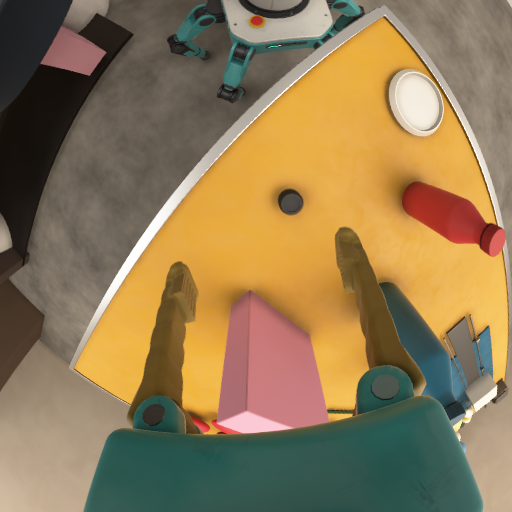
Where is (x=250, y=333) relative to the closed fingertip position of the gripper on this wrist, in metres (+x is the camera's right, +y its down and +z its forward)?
(-0.012, 0.096, 0.132)

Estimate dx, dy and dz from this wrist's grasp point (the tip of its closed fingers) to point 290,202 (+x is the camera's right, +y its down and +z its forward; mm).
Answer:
(41, -78, 142)

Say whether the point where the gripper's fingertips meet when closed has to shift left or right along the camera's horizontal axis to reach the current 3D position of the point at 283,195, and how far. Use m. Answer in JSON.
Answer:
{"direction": "right", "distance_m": 0.031}

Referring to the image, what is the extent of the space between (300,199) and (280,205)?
0.028 metres

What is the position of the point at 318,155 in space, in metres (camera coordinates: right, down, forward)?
(0.086, -0.138, 0.306)

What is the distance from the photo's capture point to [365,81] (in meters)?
0.253

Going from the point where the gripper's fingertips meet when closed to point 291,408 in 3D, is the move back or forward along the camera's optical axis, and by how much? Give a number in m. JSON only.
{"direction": "forward", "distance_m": 0.074}

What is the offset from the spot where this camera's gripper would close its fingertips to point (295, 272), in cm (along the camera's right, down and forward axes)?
(5.9, 2.0, 21.0)

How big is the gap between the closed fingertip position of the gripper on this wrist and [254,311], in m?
0.197

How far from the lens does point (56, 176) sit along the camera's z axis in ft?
3.240

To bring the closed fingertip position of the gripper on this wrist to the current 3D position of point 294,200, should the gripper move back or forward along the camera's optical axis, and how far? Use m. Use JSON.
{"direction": "forward", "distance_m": 0.140}

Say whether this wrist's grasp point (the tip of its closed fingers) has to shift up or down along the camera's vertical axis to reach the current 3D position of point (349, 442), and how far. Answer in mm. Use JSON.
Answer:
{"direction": "down", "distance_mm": 35}

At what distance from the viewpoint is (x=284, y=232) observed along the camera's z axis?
357mm

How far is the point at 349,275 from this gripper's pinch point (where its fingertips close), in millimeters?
65

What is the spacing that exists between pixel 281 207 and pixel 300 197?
1.14 inches

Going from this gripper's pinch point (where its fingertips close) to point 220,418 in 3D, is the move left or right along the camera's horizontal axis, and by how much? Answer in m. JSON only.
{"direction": "left", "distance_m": 0.044}

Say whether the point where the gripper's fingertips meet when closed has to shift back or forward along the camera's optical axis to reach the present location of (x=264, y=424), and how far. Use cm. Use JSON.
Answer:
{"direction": "forward", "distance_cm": 4.2}

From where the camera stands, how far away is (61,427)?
1240mm

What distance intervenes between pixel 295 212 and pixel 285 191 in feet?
0.103

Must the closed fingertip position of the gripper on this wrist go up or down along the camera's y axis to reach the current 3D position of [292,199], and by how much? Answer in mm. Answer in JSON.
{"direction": "up", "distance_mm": 82}
